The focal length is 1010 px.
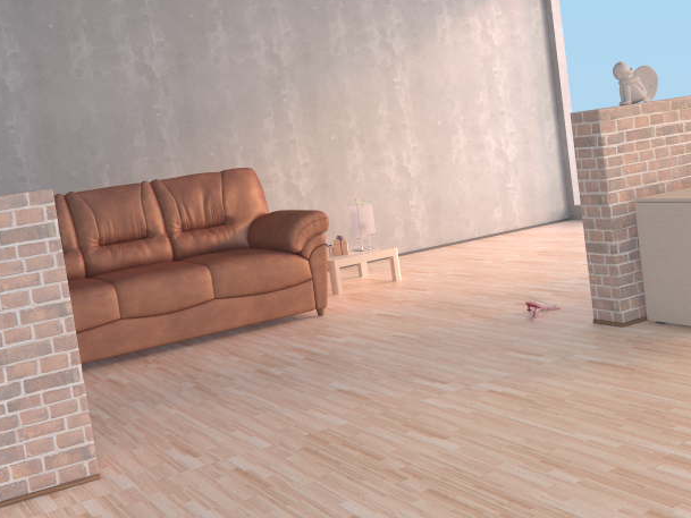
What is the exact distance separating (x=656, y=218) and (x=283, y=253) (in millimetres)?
2344

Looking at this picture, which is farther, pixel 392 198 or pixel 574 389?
pixel 392 198

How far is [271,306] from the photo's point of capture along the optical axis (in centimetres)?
606

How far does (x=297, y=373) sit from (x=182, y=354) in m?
1.08

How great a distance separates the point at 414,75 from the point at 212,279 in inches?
134

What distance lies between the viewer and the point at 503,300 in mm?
5930

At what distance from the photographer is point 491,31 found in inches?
349

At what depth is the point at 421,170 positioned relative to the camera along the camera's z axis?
8590mm

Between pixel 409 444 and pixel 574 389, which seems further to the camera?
pixel 574 389

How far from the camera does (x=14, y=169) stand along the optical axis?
700 cm

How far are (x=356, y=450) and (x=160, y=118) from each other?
4.48 meters

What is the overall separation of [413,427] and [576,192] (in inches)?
237

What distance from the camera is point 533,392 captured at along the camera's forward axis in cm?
398

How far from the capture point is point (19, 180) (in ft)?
23.0

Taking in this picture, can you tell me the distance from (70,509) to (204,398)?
4.17ft

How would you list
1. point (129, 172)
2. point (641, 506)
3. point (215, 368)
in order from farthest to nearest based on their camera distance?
point (129, 172)
point (215, 368)
point (641, 506)

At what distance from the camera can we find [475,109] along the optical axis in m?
8.83

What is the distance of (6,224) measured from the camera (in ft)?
11.4

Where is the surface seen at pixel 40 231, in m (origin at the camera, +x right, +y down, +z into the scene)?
(-1.06, -0.10, 3.53)

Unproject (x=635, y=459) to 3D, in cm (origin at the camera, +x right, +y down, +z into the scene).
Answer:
(90, 62, 311)

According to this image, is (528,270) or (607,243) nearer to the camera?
(607,243)

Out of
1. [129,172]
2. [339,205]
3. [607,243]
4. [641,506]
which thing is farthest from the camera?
[339,205]

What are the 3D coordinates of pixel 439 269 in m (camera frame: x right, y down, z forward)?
(0.70, 0.07, 7.49)
